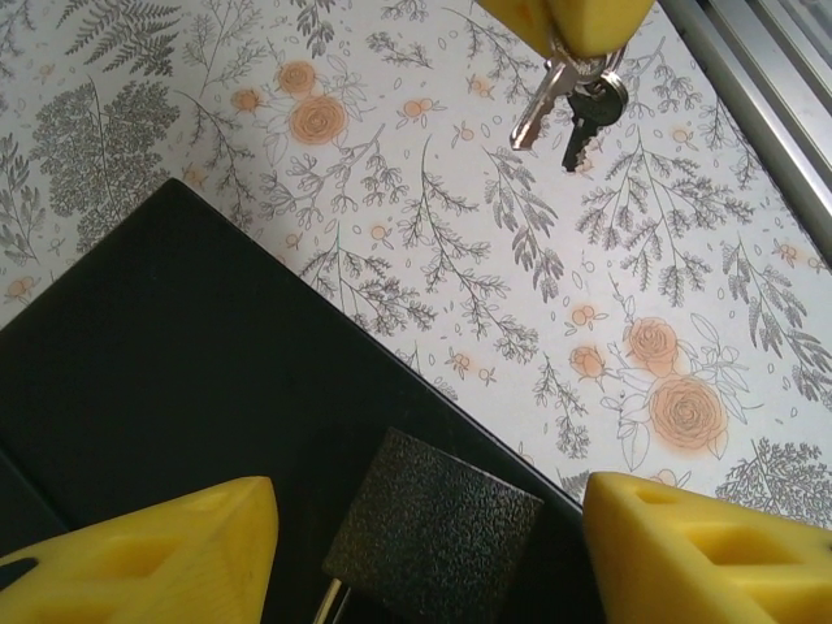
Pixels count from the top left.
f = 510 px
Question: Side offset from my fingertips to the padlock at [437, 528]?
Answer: It comes to 0.001 m to the right.

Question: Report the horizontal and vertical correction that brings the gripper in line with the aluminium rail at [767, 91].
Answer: About 0.223 m to the right and 0.059 m up.

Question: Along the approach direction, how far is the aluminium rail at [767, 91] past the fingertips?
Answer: 0.288 m or so.

